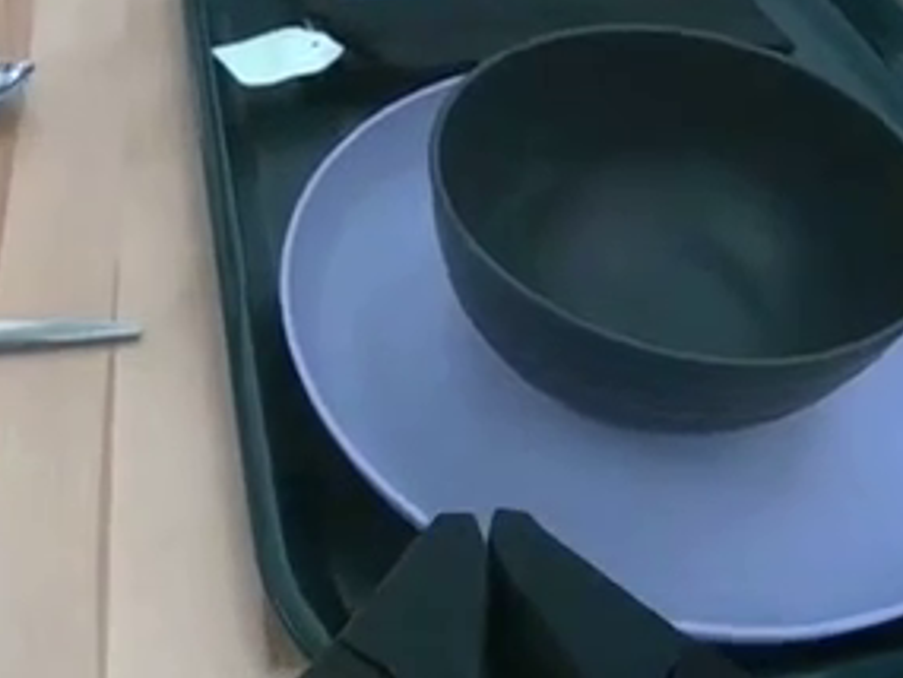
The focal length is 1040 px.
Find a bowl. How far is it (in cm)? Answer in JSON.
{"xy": [689, 220], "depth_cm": 35.3}
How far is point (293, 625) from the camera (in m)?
0.268
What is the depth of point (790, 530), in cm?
30.5
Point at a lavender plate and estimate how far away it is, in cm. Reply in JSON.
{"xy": [796, 527], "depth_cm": 30.6}
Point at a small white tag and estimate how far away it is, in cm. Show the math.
Position in the image: (289, 52)
Edges: (228, 70), (332, 41)
Size in pixels = sqrt((332 - 228)^2 + (70 - 41)^2) = 108 px
True size ≈ 4.8 cm
Depth = focal length * true size / size in pixels = 1040 * 4.8 / 108 = 46.2 cm
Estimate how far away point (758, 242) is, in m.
0.343
